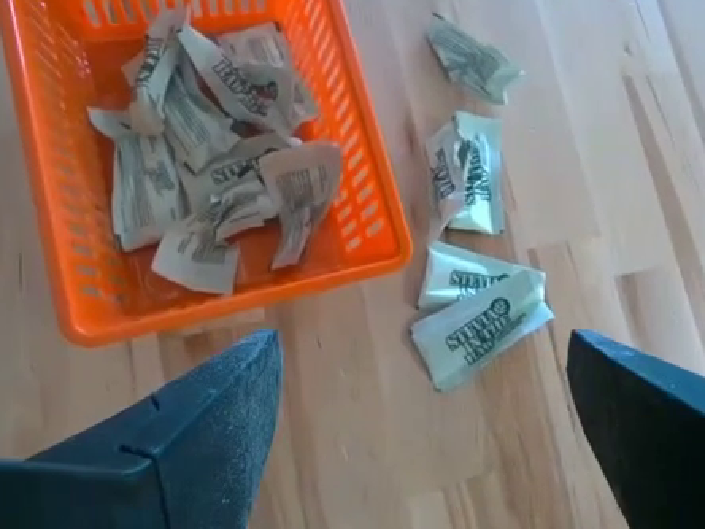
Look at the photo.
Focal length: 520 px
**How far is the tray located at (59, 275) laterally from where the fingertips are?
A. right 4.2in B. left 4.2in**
B

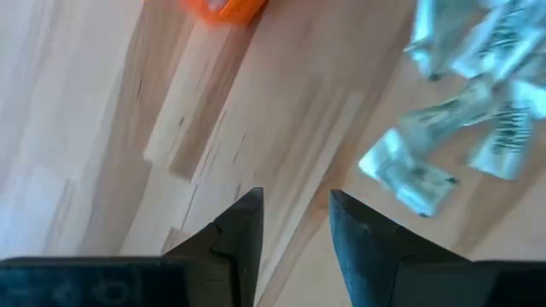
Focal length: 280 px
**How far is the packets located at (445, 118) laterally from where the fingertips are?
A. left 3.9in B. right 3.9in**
B

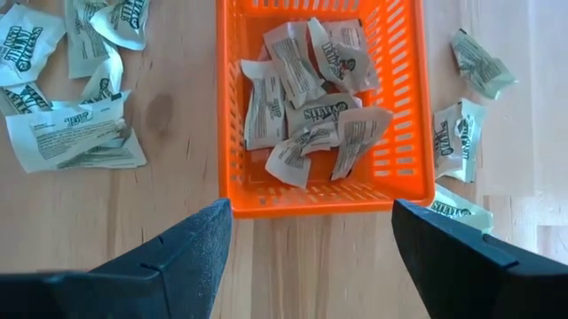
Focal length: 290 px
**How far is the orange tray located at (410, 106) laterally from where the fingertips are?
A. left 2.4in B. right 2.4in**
B

